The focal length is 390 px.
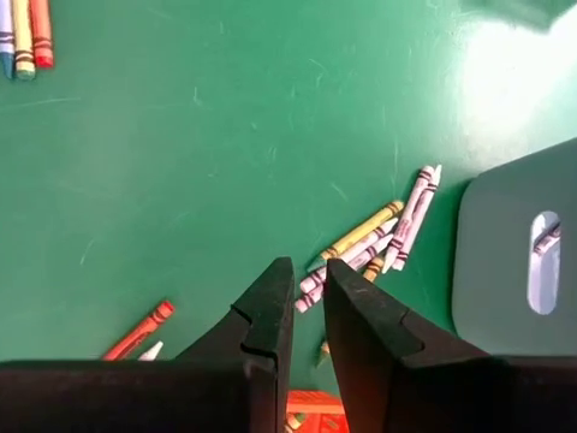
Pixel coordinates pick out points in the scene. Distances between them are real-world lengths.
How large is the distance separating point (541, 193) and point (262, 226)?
0.178m

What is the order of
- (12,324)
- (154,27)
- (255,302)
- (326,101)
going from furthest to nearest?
(326,101) → (154,27) → (12,324) → (255,302)

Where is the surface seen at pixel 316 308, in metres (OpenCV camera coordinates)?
(0.020, 0.065, 0.278)

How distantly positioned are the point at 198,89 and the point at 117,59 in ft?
0.170

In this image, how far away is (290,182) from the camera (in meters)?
0.275

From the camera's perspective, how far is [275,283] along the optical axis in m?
0.088

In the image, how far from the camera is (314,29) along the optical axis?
0.943 ft

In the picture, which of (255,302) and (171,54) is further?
(171,54)

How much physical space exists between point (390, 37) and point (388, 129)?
7.4cm

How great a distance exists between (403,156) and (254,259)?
14.5 centimetres

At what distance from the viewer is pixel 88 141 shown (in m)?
0.229

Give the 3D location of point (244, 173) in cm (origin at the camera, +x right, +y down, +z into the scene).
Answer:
(-3.0, -2.9, 26.3)

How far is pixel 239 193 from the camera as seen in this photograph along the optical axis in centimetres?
26.1

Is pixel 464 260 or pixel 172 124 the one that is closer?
pixel 172 124

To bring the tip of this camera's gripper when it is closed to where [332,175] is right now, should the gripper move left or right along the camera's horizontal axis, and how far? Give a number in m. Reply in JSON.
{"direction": "right", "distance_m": 0.025}

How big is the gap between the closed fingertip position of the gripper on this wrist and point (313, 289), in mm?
164

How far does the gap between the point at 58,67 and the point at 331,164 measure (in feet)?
0.606

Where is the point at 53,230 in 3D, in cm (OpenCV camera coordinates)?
(-13.5, 0.8, 22.0)

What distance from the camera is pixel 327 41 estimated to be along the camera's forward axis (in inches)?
11.46

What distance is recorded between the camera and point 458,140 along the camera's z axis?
1.091 ft

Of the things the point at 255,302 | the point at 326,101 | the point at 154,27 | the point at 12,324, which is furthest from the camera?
the point at 326,101

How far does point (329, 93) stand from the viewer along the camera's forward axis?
0.950ft

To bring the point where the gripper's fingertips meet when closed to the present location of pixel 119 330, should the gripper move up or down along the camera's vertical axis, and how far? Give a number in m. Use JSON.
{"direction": "down", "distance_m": 0.050}

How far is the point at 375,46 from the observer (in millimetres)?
307

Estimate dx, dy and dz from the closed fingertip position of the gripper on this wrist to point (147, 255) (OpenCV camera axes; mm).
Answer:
(-94, 6, 129)

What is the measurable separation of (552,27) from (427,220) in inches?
9.67

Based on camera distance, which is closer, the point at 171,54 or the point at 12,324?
the point at 12,324
